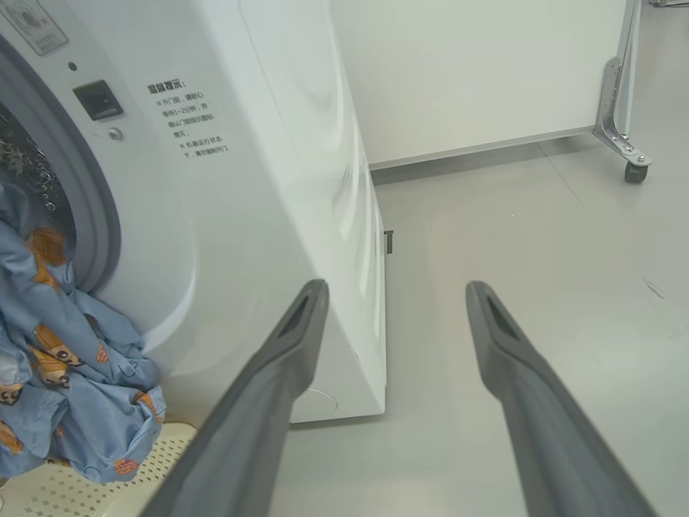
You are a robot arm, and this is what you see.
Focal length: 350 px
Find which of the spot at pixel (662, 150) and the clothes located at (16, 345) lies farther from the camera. It's the spot at pixel (662, 150).
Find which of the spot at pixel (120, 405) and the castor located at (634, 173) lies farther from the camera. It's the castor located at (634, 173).
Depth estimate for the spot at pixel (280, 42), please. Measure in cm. 28.0 cm, roughly.
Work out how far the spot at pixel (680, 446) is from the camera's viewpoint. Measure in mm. 362 mm or so.
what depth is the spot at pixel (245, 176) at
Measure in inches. Roughly 9.3 in from the viewpoint.
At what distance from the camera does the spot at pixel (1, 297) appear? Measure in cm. That's 27.2 cm.
